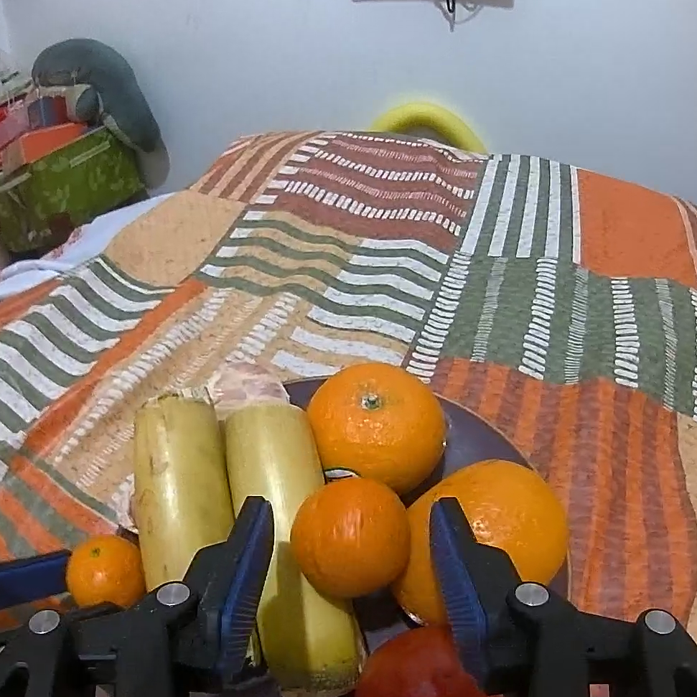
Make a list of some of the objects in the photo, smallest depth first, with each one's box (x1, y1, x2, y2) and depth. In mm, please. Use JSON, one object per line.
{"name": "large orange fruit", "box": [290, 478, 410, 599], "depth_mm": 124}
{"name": "large orange fruit", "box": [392, 459, 569, 624], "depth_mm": 130}
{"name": "large orange fruit", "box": [307, 362, 445, 494], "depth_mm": 177}
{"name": "yellow round cushion", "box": [370, 101, 487, 154], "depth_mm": 974}
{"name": "gray plush toy", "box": [32, 39, 161, 152], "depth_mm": 1005}

